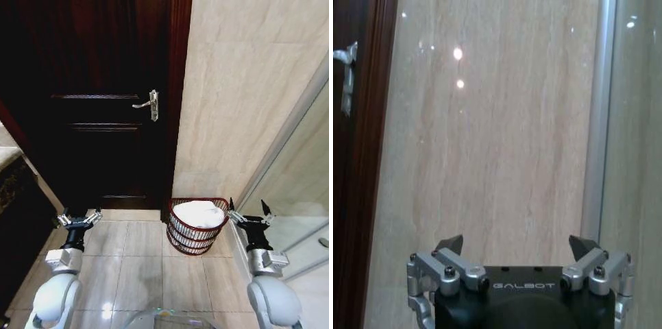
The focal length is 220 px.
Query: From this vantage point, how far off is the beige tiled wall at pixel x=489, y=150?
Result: Its depth is about 0.522 m.
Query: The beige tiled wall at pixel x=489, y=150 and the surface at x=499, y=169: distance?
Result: It comes to 0.041 m.
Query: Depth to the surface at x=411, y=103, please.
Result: Depth: 0.504 m.
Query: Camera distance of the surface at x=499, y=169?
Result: Close to 0.524 m.
